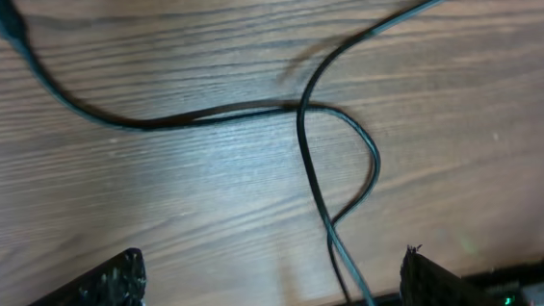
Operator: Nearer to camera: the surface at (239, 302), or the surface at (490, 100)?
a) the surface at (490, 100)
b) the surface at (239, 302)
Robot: a)
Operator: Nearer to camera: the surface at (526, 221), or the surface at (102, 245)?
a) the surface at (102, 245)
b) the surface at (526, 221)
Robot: a)
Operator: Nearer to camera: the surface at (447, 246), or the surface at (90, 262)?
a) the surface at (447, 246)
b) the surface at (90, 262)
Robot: b)
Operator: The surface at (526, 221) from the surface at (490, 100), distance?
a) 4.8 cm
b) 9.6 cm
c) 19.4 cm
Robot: c)
